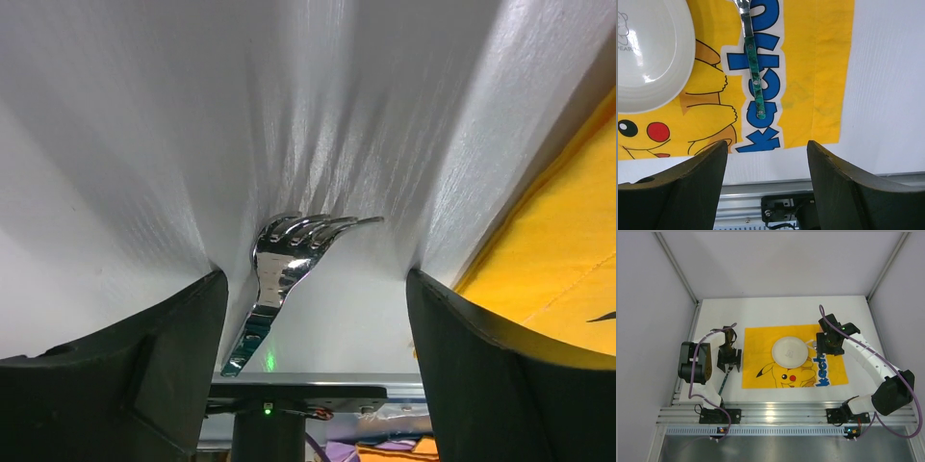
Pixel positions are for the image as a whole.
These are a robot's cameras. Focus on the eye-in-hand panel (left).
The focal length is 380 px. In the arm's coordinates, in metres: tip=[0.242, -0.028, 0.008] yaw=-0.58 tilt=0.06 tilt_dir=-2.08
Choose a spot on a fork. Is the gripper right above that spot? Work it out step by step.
Fork: at (289, 255)
Spot straight below the gripper: (315, 280)
Offset right in the image ~ -0.009 m
Offset up in the image ~ 0.023 m
Image right, in the arm's axes = (cos(yaw), sin(yaw)) = (cos(-0.58), sin(-0.58)) = (0.836, -0.548)
Image up, in the arm's axes = (-sin(yaw), cos(yaw)) = (0.548, 0.836)
Move = offset right * image right + offset up * image up = -0.009 * (0.836, -0.548) + 0.023 * (0.548, 0.836) = (0.005, 0.024) m
Target = tip + move = (0.242, -0.028) + (0.005, 0.024) = (0.247, -0.004) m
Length of the move = sqrt(0.005**2 + 0.024**2) = 0.025 m
Lined up (within 0.02 m)? 0.025 >= 0.02, so no
